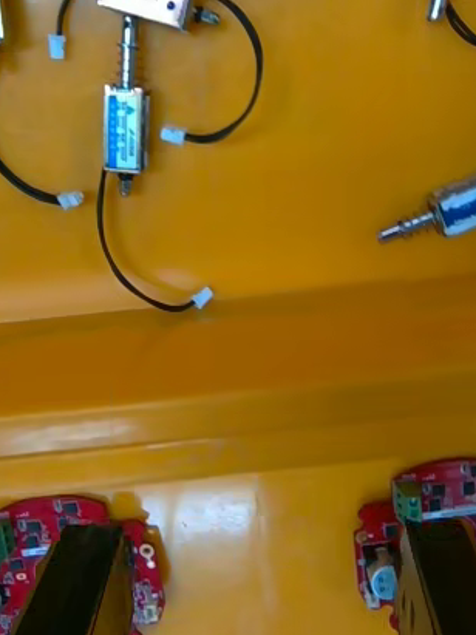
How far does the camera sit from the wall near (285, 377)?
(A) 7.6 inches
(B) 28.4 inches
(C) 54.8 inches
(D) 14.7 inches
(A) 7.6 inches
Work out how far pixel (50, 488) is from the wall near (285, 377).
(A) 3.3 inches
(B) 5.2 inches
(A) 3.3 inches
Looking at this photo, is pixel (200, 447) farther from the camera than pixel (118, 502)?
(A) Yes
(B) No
(B) No
